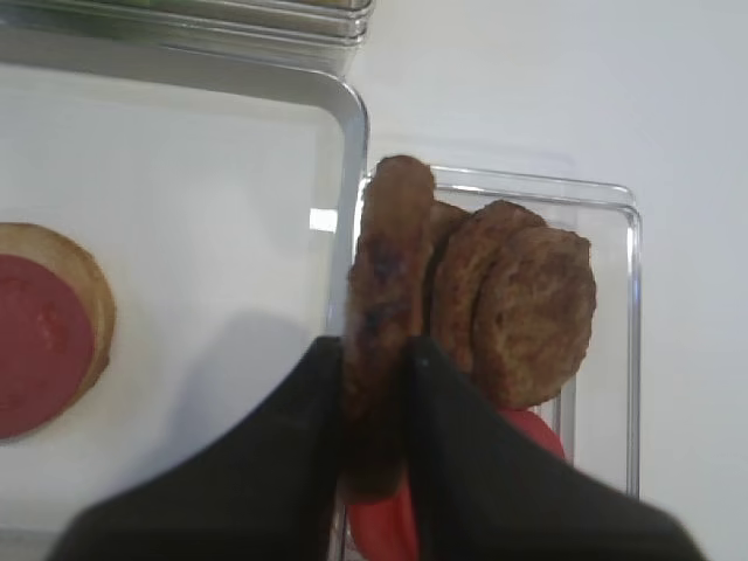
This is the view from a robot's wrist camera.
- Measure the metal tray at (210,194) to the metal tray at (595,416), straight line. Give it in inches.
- ~9 inches
